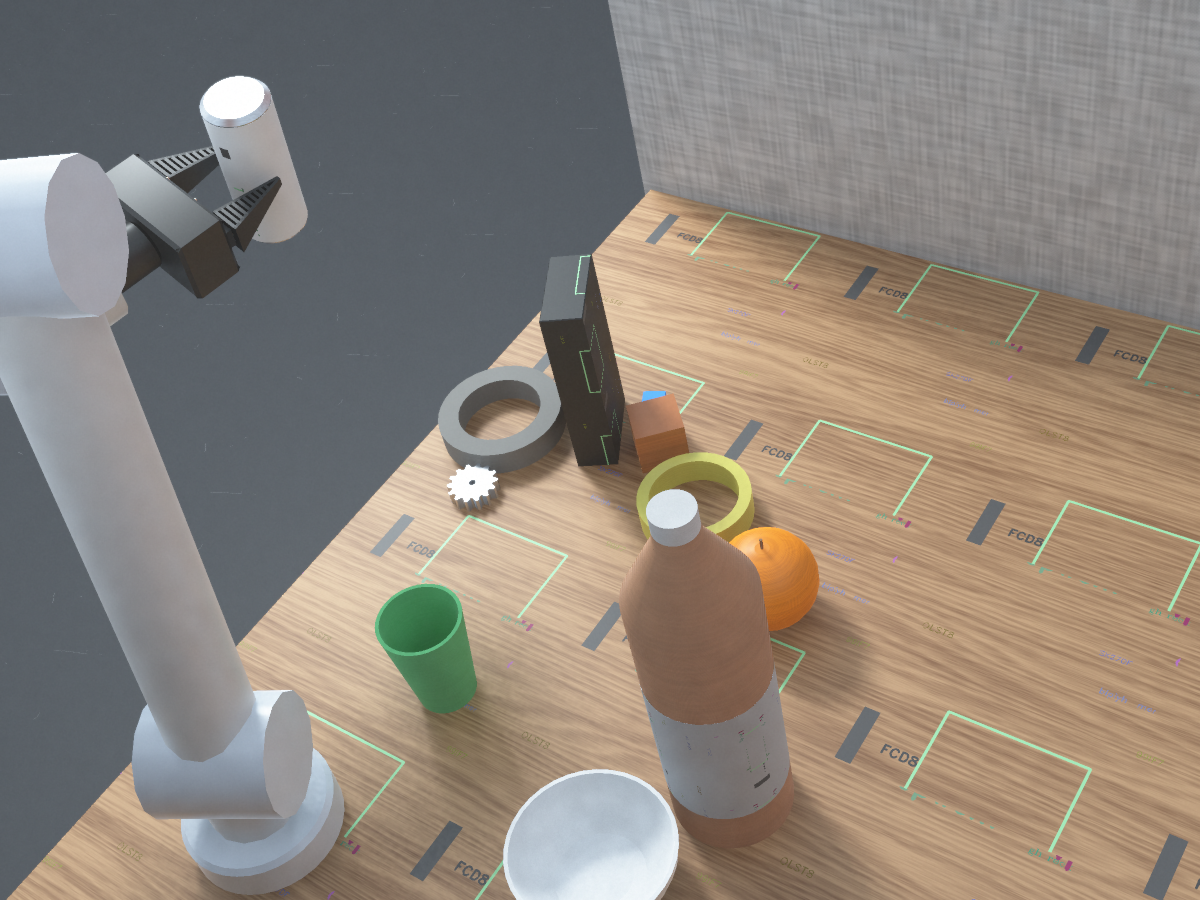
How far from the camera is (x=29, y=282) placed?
2.668 feet

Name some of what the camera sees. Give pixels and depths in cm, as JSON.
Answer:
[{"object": "box", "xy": [583, 359], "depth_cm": 126.0}, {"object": "gear", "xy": [473, 487], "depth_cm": 134.4}]

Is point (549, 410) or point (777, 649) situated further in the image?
point (549, 410)

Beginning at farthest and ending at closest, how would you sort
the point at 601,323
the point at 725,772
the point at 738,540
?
the point at 601,323, the point at 738,540, the point at 725,772

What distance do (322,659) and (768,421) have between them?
43.4 centimetres

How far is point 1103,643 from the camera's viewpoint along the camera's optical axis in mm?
1137

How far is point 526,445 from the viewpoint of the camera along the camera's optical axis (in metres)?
1.352

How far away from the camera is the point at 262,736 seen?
103.7 cm

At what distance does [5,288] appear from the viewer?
817 millimetres

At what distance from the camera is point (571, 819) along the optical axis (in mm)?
1096

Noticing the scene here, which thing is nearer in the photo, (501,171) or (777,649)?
(777,649)

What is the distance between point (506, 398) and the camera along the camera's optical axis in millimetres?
1433

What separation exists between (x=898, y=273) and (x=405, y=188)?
1862 millimetres

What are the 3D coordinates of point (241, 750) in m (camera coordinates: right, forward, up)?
(-0.242, 1.037, -0.203)

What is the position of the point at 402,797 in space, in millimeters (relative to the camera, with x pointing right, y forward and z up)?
(-148, 1152, -260)

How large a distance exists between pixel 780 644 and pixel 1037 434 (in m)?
0.297

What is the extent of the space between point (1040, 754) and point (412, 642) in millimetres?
475

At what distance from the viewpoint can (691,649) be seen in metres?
0.909
